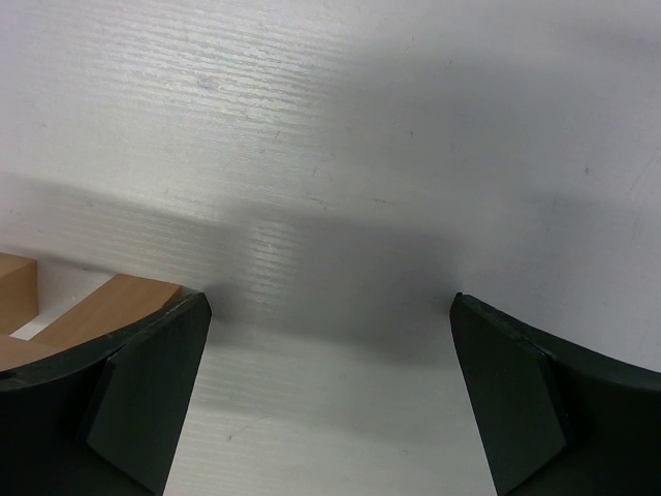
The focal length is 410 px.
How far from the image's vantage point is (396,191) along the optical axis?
0.448 feet

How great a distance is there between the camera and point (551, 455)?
0.080 meters

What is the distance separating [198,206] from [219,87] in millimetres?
40

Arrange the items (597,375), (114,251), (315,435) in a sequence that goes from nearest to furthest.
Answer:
1. (597,375)
2. (114,251)
3. (315,435)

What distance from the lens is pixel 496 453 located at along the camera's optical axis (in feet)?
0.356

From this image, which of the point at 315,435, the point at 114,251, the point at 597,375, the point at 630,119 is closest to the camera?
the point at 597,375

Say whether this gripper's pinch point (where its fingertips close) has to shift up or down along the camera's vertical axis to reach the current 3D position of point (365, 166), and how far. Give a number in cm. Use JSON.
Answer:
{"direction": "up", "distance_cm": 4.7}

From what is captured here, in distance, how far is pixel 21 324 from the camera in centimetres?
15.0

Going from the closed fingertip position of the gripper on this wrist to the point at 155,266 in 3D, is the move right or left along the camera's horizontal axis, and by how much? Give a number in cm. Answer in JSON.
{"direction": "left", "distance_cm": 6.3}

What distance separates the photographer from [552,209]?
13.6 cm

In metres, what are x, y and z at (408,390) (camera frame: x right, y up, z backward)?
(0.032, -0.057, -0.161)

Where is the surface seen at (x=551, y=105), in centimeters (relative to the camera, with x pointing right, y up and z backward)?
(7.0, 4.4, -12.6)

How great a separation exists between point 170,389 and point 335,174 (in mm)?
83

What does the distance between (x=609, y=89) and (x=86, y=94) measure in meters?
0.165

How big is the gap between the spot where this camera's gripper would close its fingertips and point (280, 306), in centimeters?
1.8

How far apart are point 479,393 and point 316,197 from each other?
79 millimetres

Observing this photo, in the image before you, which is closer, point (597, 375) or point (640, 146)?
point (597, 375)

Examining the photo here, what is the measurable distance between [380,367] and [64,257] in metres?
0.126

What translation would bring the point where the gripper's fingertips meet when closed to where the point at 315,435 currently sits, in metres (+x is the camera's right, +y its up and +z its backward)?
(-0.005, -0.059, -0.021)

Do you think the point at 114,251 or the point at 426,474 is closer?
the point at 114,251

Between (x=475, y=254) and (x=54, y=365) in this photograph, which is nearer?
(x=54, y=365)

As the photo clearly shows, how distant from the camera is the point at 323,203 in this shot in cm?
13.9

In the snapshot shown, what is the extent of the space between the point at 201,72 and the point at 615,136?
0.435 ft

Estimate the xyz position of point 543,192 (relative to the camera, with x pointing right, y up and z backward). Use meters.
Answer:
(0.072, 0.018, -0.135)

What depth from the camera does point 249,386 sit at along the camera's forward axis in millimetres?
164

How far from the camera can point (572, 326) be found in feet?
0.491

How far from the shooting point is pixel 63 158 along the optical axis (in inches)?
5.40
